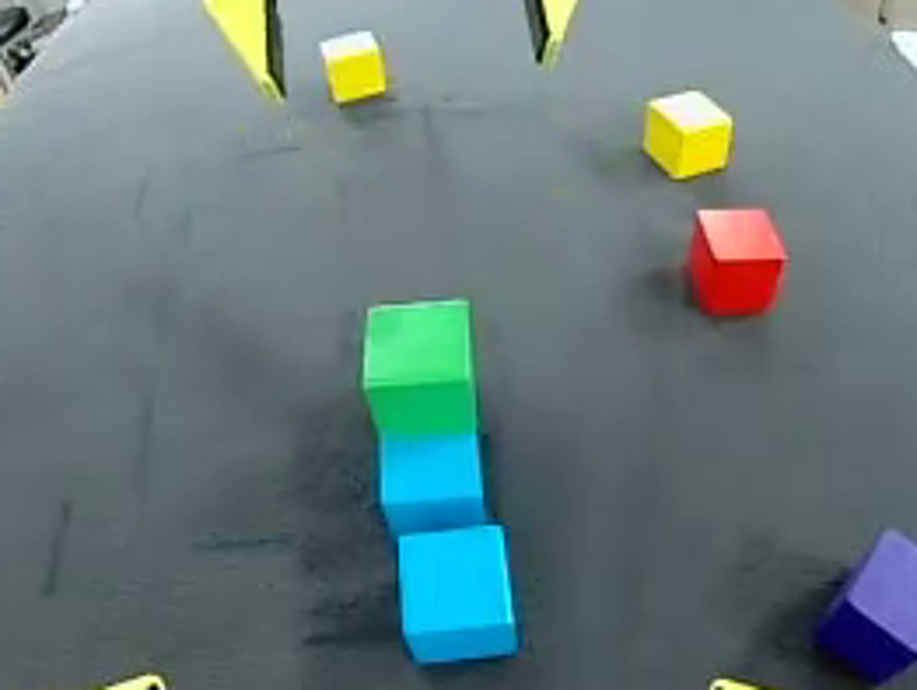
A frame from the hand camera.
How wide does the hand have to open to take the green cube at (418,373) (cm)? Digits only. 3.0
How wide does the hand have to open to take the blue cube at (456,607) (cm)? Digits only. 3.0
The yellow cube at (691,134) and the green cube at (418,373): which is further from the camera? yellow cube
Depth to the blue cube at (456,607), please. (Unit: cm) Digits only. 19.5
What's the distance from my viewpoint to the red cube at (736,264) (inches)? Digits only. 10.2
